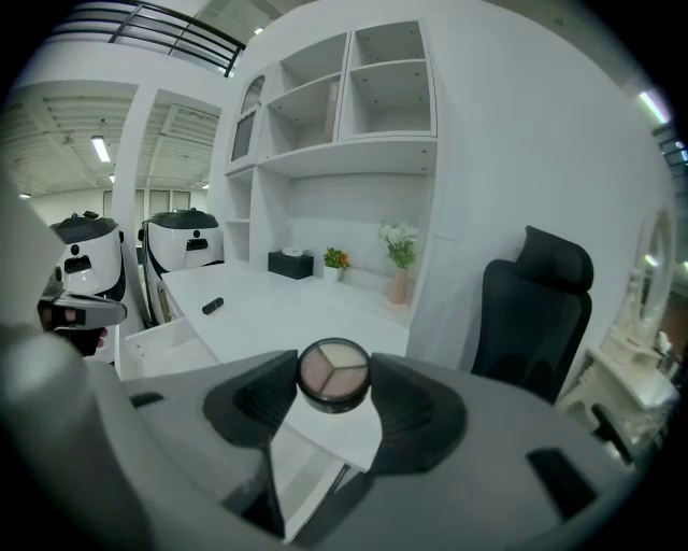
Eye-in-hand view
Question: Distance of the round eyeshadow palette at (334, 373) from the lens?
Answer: 9.2 centimetres

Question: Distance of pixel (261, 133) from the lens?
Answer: 55.8 centimetres

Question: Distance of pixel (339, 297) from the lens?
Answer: 58.8 centimetres

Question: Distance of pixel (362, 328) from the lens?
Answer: 41.5 centimetres

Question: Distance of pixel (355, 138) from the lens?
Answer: 38.9 centimetres

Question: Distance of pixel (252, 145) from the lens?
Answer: 57.2 centimetres

